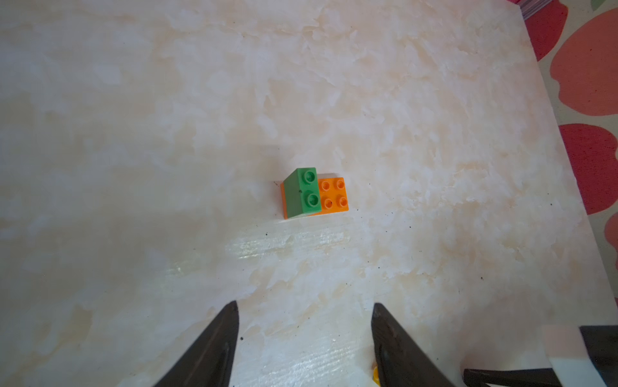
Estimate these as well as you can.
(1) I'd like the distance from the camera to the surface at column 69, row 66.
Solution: Approx. 16.1 centimeters.
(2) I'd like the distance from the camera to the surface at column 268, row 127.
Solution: Approx. 20.9 centimeters.
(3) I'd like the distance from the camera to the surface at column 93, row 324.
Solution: Approx. 13.8 centimeters.
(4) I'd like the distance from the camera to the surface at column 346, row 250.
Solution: Approx. 21.3 centimeters.
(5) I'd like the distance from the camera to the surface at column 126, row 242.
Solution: Approx. 15.3 centimeters.
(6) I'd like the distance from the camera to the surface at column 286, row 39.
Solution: Approx. 23.8 centimeters.
